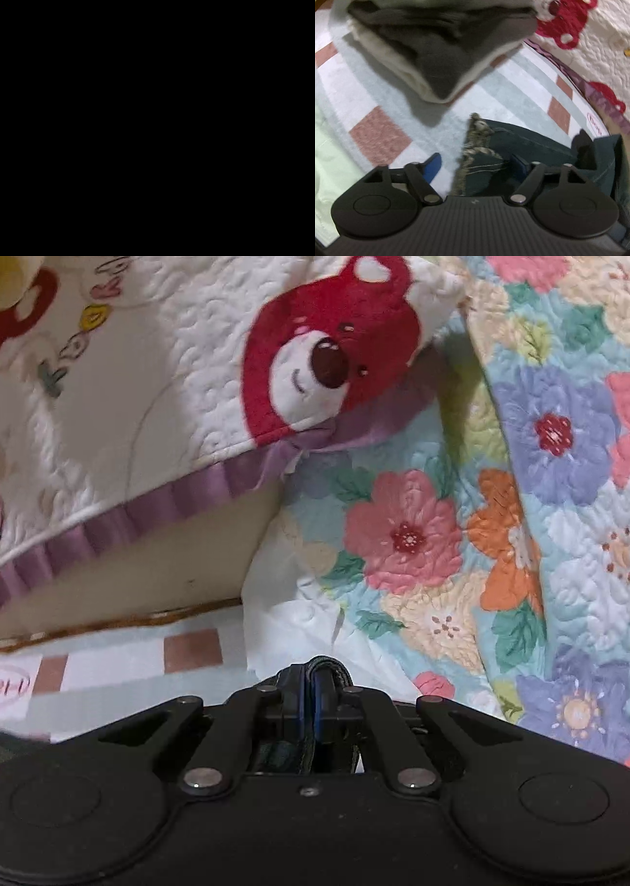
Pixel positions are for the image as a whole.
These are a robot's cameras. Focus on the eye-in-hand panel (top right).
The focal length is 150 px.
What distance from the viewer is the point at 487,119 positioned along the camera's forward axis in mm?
185

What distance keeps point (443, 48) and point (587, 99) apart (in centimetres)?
47.5

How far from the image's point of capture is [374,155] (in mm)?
127

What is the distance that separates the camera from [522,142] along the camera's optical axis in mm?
173

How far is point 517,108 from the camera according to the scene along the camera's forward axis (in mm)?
235

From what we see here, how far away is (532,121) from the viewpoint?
233mm

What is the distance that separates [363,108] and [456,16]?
0.492 ft

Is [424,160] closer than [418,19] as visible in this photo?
No

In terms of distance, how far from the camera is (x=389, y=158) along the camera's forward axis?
0.436 feet

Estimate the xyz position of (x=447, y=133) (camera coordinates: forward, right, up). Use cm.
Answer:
(17.3, -3.1, -1.5)

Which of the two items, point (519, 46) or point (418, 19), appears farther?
point (519, 46)

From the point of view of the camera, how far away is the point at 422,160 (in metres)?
0.147

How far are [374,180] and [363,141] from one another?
3.24 inches

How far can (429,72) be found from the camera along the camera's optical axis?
0.111 metres

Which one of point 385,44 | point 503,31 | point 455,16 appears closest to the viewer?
point 455,16

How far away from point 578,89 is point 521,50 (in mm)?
228

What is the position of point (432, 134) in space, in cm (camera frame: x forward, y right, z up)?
(16.4, -4.9, -1.6)

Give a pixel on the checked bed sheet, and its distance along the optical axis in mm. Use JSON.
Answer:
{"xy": [379, 135], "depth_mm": 139}
